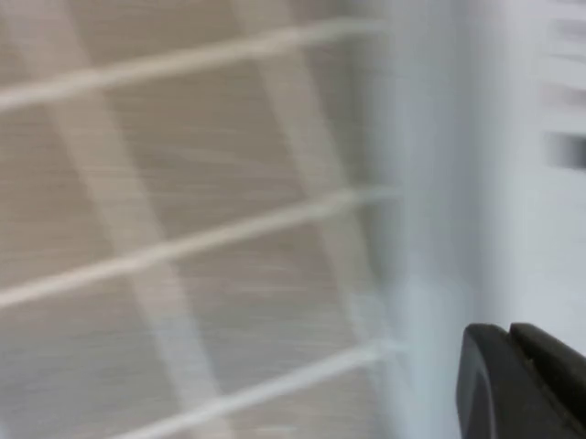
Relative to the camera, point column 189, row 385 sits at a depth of 14 centimeters.
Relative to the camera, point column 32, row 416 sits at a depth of 13 centimeters.
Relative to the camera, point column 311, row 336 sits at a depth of 14 centimeters.
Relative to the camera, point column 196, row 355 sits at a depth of 14 centimeters.
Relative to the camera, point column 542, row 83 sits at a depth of 15 centimeters.
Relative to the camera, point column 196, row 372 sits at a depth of 14 centimeters.
